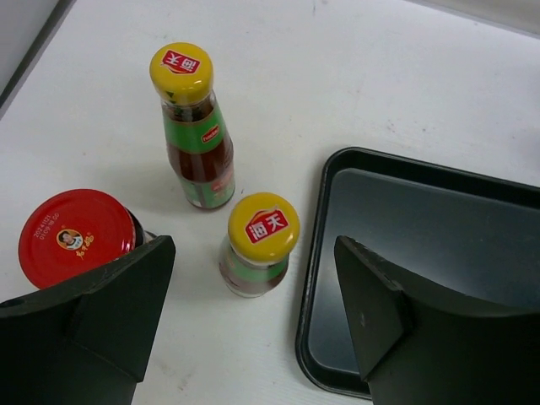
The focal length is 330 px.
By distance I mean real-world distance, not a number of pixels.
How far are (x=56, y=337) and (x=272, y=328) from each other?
0.27 m

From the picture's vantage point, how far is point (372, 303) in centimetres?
9.8

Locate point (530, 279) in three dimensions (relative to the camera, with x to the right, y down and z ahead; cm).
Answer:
(28.5, 7.7, 34.8)

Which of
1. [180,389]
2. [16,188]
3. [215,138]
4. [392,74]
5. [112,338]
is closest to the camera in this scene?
[112,338]

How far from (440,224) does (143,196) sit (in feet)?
1.06

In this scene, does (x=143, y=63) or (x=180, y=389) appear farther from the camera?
(x=143, y=63)

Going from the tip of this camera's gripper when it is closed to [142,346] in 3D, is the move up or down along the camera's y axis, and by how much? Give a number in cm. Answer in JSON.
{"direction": "down", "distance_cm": 3.1}

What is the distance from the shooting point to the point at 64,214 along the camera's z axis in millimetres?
198

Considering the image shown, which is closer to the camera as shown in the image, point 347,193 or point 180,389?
point 180,389

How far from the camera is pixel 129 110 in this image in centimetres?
37.4

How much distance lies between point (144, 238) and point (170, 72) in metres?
0.12

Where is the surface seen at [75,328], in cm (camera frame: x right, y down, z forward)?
(-4.2, 2.7, 7.2)

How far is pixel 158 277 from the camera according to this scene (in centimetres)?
12.7

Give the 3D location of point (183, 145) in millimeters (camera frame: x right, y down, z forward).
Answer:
(-53, -41, 219)

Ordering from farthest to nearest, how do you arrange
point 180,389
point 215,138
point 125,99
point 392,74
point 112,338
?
point 392,74 > point 125,99 > point 180,389 > point 215,138 > point 112,338

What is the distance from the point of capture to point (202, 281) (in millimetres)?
324

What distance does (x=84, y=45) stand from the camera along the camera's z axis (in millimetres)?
395

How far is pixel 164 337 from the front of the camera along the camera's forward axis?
1.007 ft

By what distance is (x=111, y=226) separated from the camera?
19.9 cm

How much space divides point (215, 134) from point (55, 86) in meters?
0.28

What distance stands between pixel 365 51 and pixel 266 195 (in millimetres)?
358

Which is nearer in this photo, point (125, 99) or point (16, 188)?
point (16, 188)

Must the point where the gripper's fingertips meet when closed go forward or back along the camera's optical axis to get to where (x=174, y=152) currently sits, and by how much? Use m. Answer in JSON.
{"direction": "forward", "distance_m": 0.084}

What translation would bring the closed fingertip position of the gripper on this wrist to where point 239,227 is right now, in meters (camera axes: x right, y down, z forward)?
(-0.006, -0.008, -0.001)

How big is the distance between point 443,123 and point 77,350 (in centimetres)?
44.0

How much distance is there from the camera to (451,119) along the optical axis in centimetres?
40.3

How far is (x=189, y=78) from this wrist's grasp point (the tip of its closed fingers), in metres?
0.09
